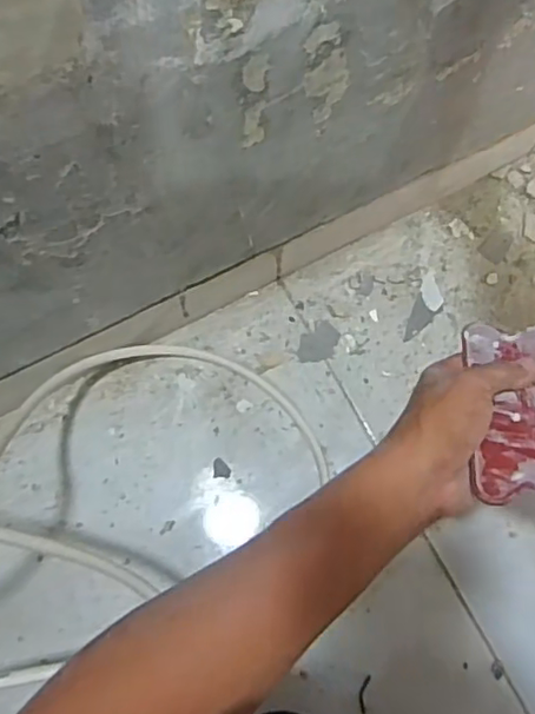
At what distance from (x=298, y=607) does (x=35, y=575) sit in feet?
1.015

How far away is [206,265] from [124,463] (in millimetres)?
197

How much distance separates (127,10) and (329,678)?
0.523 metres

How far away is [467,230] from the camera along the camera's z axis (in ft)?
2.249

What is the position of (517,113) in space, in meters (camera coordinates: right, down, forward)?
(0.226, -0.220, 0.582)

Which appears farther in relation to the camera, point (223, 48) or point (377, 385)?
point (377, 385)

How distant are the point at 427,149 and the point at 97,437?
0.382m

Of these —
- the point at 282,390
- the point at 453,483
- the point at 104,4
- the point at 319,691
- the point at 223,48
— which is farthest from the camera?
the point at 282,390

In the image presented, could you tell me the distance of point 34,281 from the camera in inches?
17.78

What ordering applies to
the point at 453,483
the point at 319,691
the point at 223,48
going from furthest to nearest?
the point at 319,691 > the point at 453,483 > the point at 223,48

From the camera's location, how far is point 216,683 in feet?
1.207

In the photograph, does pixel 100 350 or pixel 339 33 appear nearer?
pixel 339 33

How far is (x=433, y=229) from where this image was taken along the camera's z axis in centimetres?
68.8

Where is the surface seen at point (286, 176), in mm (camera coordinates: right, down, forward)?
(15, -129, 476)

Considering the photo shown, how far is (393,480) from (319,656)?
25.9cm

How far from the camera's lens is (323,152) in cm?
46.9

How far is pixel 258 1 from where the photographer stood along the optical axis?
11.89 inches

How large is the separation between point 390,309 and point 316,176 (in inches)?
8.08

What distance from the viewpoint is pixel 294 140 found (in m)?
0.439

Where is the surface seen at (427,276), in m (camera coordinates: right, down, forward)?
(0.161, -0.083, 0.673)

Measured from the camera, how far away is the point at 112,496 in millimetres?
632

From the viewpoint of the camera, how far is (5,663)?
0.607 m

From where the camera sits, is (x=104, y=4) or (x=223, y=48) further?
(x=223, y=48)
